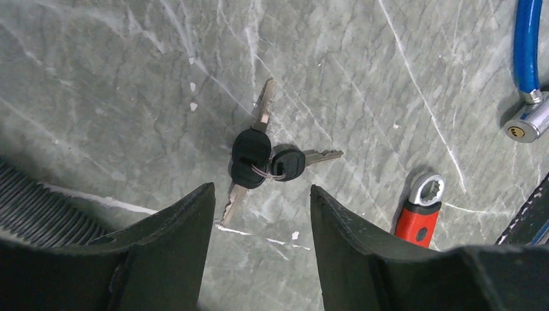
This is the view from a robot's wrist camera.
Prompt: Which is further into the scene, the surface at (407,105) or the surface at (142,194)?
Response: The surface at (407,105).

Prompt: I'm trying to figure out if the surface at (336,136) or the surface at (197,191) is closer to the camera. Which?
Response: The surface at (197,191).

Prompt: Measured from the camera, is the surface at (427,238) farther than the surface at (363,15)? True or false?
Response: True.

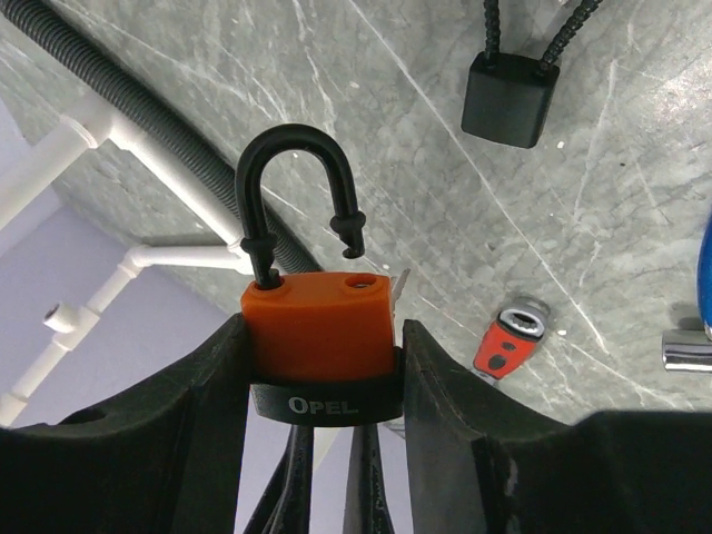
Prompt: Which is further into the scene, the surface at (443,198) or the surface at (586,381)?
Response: The surface at (586,381).

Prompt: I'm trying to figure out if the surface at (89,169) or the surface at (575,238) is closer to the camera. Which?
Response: The surface at (575,238).

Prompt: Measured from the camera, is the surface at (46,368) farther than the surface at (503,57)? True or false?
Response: True.

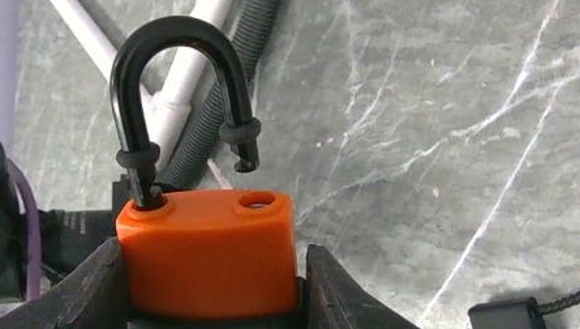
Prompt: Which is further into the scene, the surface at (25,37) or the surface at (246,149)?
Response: The surface at (25,37).

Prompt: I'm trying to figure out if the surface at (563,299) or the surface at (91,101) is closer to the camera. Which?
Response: The surface at (563,299).

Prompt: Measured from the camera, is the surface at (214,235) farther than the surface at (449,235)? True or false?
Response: False.

